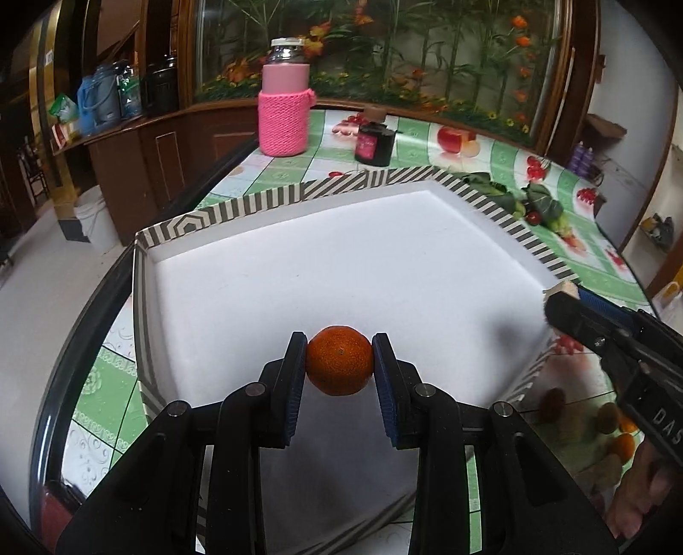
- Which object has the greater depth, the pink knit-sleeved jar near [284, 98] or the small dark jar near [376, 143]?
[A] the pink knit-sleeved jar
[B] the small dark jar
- B
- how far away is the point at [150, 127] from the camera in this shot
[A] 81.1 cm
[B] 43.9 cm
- A
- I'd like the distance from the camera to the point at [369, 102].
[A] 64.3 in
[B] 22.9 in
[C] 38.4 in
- C
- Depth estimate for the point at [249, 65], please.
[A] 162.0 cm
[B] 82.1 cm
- B
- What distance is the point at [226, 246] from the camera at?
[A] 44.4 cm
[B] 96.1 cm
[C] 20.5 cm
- C
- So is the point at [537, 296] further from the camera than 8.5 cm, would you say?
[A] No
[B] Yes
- B
